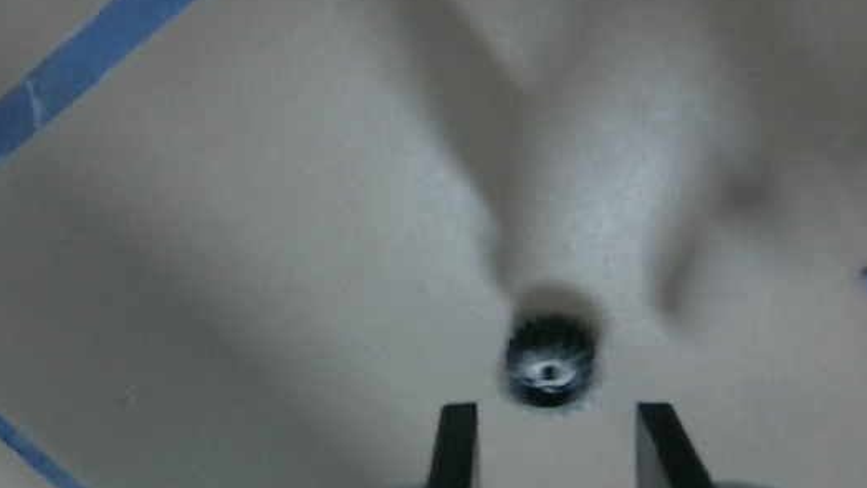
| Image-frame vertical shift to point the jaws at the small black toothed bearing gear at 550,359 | up |
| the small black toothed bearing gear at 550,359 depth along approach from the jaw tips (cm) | 2.5 |
